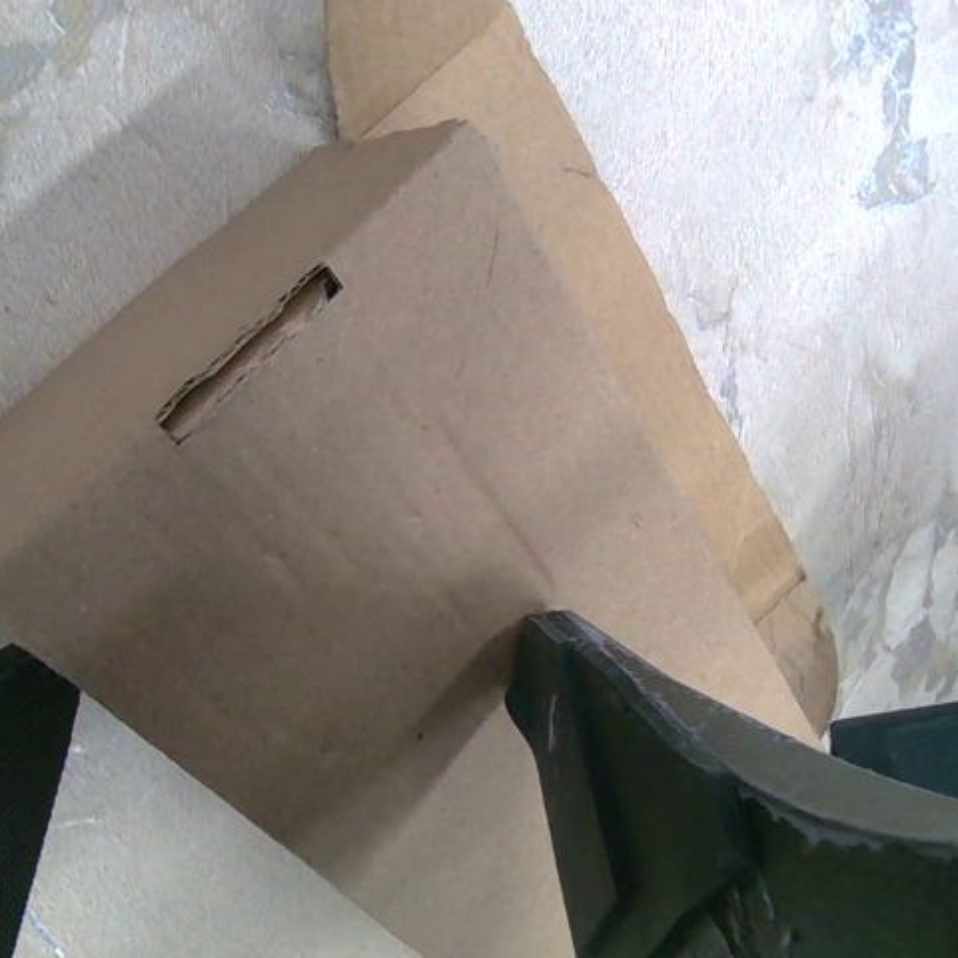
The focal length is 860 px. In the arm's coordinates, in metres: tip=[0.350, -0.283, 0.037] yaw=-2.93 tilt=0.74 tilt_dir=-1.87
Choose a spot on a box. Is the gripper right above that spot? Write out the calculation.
Box: pixel (324, 470)
Where the gripper would land: (312, 627)
Error right in the image ~ -0.008 m
Error up in the image ~ 0.032 m
Image right, in the arm's axes = (cos(yaw), sin(yaw)) = (cos(-2.93), sin(-2.93)) = (-0.978, -0.210)
Image up, in the arm's axes = (-sin(yaw), cos(yaw)) = (0.210, -0.978)
Move = error right * image right + error up * image up = -0.008 * (-0.978, -0.210) + 0.032 * (0.210, -0.978) = (0.015, -0.030) m
New position = tip + move = (0.350, -0.283) + (0.015, -0.030) = (0.365, -0.313) m
Length of the move = sqrt(0.015**2 + (-0.030)**2) = 0.034 m
Lined up (within 0.02 m)? 0.034 >= 0.02, so no
